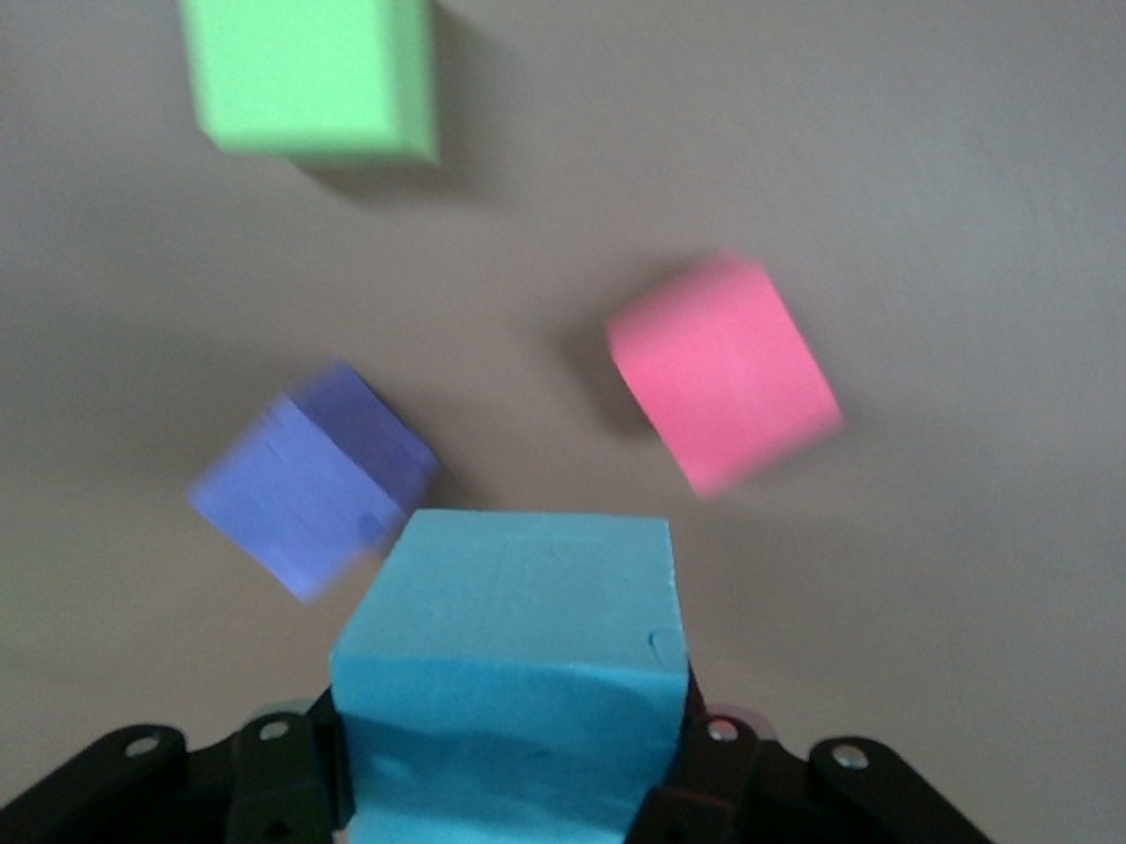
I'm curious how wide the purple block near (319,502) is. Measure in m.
0.082 metres

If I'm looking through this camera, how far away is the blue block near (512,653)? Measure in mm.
123 millimetres

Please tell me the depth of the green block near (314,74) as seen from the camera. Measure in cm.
21.0 centimetres

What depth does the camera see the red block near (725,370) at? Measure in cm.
23.2 centimetres

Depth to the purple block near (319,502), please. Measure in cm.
25.8 centimetres

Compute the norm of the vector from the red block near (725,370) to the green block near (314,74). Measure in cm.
16.1 centimetres

